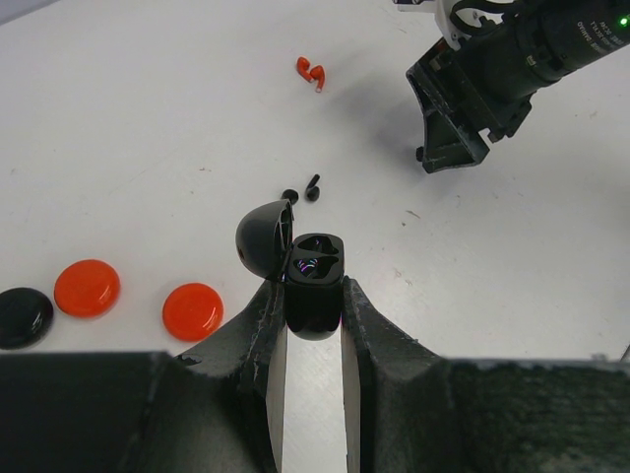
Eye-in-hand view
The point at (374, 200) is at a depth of 39.4 cm.
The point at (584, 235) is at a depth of 40.8 cm.
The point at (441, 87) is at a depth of 31.4 cm.
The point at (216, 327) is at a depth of 31.8 cm.
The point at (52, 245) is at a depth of 33.9 cm.
